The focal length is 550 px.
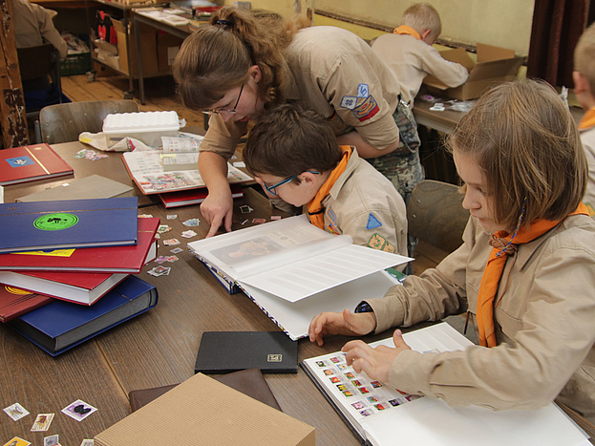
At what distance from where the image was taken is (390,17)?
4200 mm

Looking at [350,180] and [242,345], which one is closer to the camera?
[242,345]

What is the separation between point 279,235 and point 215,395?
2.28ft

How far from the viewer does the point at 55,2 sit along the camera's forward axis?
7.12 metres

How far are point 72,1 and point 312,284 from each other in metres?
7.36

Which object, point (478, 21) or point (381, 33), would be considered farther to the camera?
point (381, 33)

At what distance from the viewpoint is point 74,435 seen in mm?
895

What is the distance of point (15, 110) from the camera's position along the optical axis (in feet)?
11.9

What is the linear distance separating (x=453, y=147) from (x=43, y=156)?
170 cm

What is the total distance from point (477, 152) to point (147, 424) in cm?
68

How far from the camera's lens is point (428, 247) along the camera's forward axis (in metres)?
3.28

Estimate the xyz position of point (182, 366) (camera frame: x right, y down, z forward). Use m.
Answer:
(-0.22, 0.27, 1.06)

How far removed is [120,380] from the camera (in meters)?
1.02

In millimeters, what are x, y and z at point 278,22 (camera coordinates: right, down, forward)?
(-59, -620, 1702)

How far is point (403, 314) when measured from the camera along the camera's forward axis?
115 centimetres

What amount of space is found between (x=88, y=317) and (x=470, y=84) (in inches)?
102

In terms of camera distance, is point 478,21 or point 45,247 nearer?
point 45,247

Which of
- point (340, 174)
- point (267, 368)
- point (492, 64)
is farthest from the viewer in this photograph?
point (492, 64)

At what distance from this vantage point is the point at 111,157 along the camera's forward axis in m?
2.20

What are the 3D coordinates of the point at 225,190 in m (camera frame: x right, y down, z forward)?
(-0.22, -0.10, 1.72)

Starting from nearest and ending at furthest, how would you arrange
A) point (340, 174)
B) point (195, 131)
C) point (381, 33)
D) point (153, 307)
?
point (153, 307), point (340, 174), point (195, 131), point (381, 33)

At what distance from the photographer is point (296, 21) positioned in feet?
5.90

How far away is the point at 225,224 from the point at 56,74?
11.5ft
